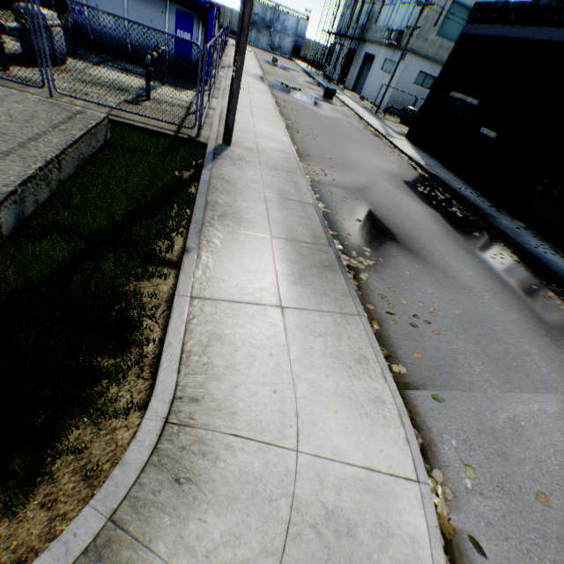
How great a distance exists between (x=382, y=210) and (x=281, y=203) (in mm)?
3873

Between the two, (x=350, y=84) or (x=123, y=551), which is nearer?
(x=123, y=551)

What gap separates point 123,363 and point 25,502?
1.25 m

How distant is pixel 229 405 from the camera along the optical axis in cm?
298

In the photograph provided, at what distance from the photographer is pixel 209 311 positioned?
3.81m

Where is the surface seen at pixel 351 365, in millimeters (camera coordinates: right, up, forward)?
(941, -1133, 3836)

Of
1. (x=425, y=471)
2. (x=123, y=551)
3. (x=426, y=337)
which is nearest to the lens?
(x=123, y=551)

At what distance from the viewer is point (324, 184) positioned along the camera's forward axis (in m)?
9.21

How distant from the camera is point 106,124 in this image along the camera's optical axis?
6465 millimetres

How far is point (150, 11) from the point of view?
39.6 ft

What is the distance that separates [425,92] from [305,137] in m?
22.2

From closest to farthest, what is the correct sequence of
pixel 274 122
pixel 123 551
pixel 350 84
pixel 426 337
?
pixel 123 551, pixel 426 337, pixel 274 122, pixel 350 84

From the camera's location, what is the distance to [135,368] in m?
3.16

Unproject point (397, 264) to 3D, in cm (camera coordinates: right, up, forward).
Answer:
(274, 41, 668)

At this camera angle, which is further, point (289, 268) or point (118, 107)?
point (118, 107)

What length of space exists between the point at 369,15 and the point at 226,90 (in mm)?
28858

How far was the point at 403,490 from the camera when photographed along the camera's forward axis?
2857 mm

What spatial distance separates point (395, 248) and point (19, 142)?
25.6 feet

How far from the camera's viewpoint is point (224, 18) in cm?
4719

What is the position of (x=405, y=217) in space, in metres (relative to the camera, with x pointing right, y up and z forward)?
(4.02, 2.10, 9.15)

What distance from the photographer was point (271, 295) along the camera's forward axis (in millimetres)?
4387

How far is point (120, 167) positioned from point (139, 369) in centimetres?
478

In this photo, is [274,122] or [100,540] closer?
[100,540]
